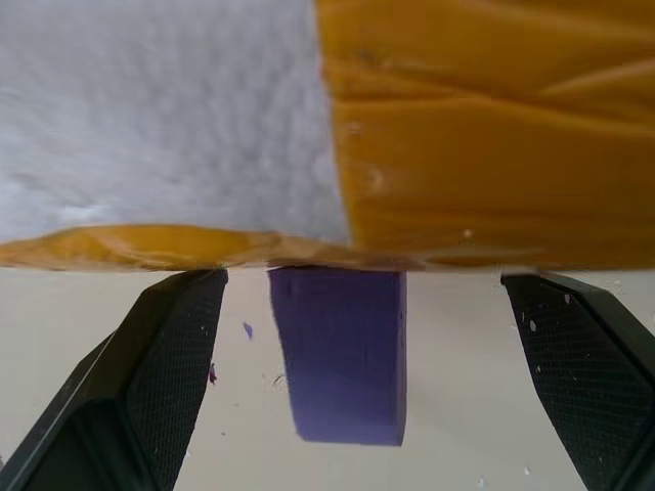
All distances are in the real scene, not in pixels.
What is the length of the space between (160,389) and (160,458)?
11 mm

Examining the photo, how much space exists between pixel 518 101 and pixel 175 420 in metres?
0.074

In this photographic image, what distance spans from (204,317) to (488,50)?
0.243ft

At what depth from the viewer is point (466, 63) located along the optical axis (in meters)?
0.042

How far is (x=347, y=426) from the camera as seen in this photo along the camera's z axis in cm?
10.0

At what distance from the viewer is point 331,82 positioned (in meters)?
0.044

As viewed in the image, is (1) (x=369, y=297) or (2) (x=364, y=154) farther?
(1) (x=369, y=297)

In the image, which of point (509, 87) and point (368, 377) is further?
point (368, 377)

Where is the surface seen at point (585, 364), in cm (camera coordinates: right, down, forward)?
(4.7, 2.2, 7.2)

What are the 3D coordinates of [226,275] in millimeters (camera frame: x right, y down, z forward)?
(-25, 8, 101)

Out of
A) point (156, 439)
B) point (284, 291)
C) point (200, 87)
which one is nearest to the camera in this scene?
point (200, 87)

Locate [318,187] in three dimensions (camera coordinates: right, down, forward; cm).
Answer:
(-0.1, -0.8, 5.4)

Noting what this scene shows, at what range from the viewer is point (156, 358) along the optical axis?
6.7cm

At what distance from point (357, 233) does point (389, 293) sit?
0.031 m

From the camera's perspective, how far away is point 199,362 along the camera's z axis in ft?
0.278

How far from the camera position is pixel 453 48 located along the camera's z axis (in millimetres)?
41

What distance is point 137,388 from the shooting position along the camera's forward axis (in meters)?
0.061

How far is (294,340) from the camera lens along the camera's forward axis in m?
0.092

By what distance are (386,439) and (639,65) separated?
0.302 feet

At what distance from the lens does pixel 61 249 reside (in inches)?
2.46

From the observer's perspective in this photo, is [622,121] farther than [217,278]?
No

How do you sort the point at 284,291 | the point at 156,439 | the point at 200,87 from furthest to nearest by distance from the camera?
the point at 284,291
the point at 156,439
the point at 200,87
